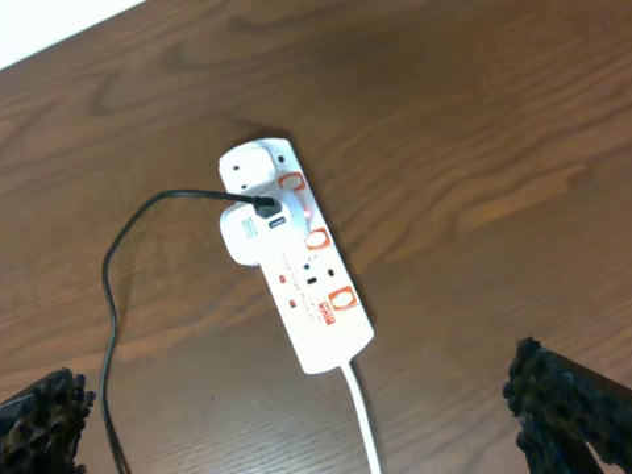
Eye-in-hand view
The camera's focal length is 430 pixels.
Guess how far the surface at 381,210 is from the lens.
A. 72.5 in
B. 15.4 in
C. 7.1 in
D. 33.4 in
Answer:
B.
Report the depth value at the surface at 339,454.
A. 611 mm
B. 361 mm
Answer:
B.
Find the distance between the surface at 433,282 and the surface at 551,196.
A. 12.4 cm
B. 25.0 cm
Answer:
A.
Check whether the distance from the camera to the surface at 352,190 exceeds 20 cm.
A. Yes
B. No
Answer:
A.
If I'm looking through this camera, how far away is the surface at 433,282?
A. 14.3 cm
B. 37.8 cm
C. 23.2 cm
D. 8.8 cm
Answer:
B.
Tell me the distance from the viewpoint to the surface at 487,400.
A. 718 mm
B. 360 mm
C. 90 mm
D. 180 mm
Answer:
B.
